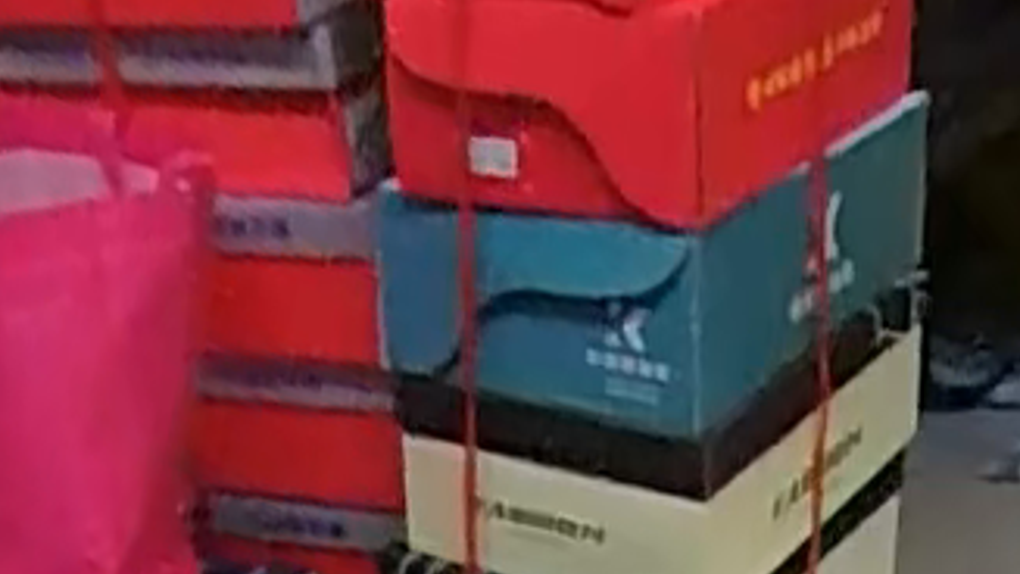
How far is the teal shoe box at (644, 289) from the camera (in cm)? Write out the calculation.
Edge pixels: (383, 337), (922, 234)
Real size ≈ 33.6 cm
Size in the image = √((922 − 383)² + (337 − 234)²) = 549 px
Focal length ≈ 1780 px
Depth = focal length × real size / size in the image = 1780 × 33.6 / 549 = 108.9 cm
